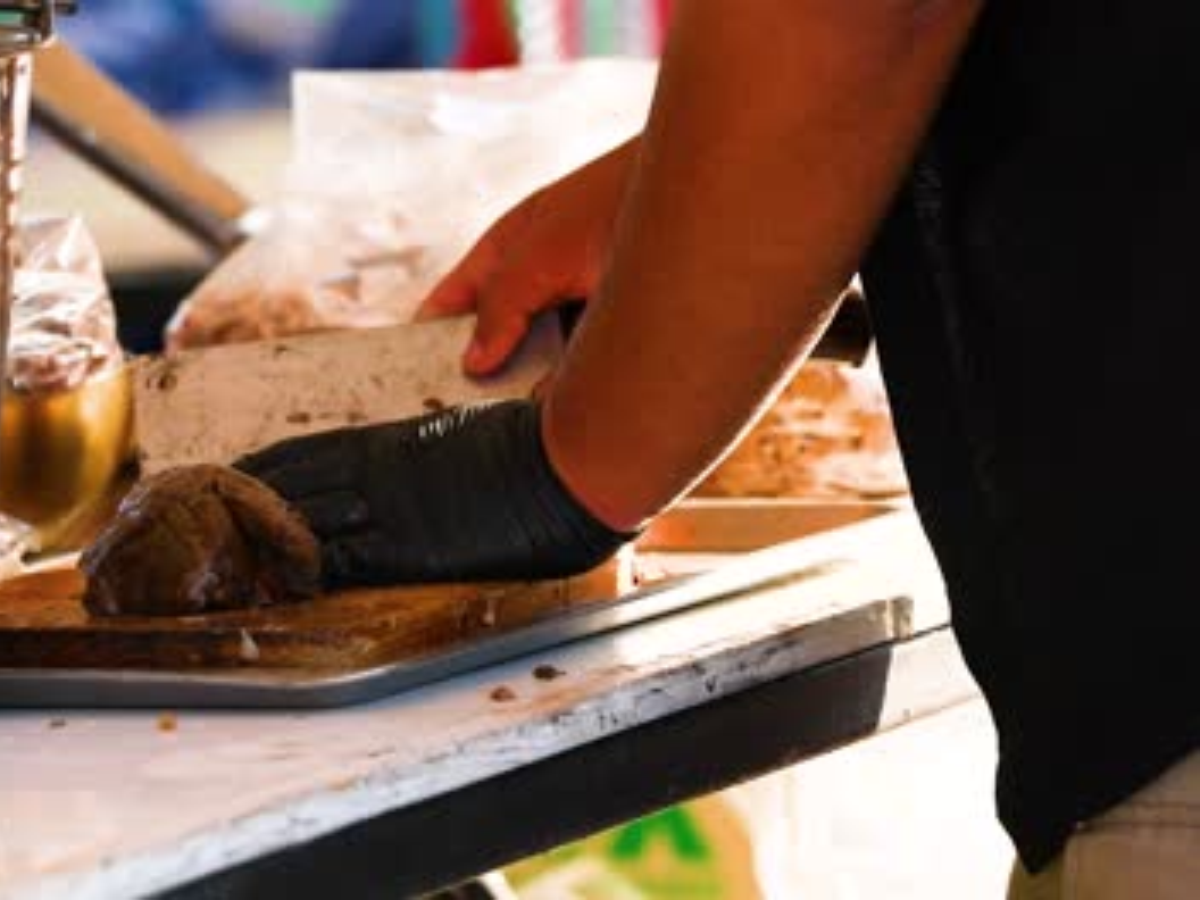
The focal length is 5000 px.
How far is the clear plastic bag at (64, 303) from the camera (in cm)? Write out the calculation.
Edge pixels: (64, 215), (64, 388)
Physical size ≈ 8.7 cm
Size in pixels = 388 - 215 = 173 px
Depth = focal length * physical size / size in pixels = 5000 * 8.7 / 173 = 251.4 cm
